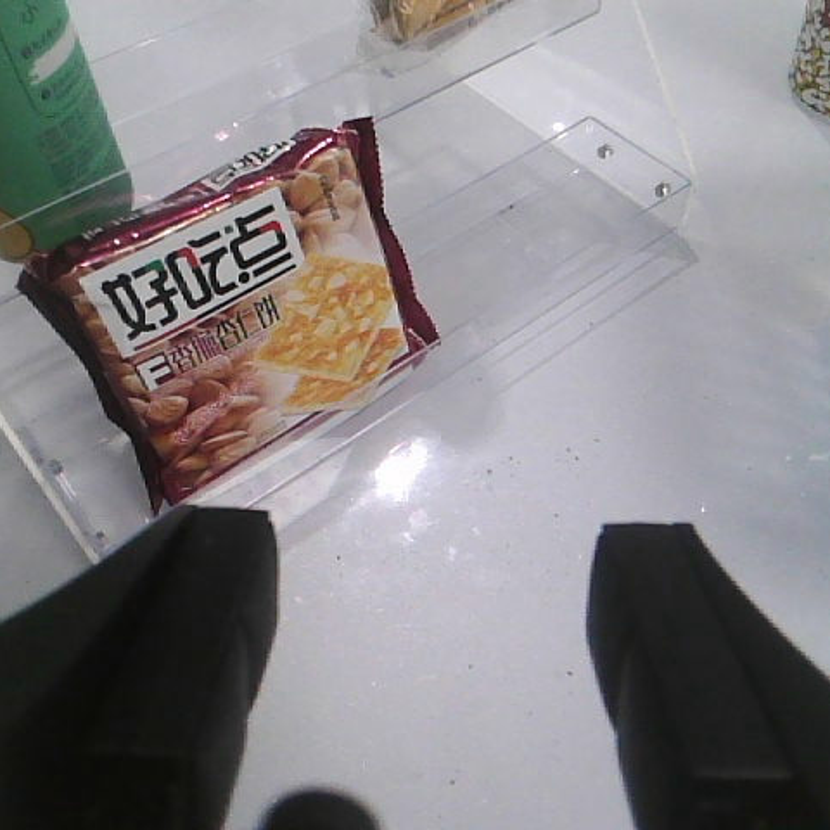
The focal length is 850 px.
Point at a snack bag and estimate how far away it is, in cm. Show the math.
Pixel: (246, 310)
Edge pixels: (95, 385), (395, 239)
Size in the image = sqrt((395 - 95)**2 + (385 - 239)**2) = 334 px
True size ~ 13.6 cm
Depth = focal length * true size / size in the image = 850 * 13.6 / 334 = 34.6 cm
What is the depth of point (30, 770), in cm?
6.7
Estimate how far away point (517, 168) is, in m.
0.517
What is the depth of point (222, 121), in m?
0.544
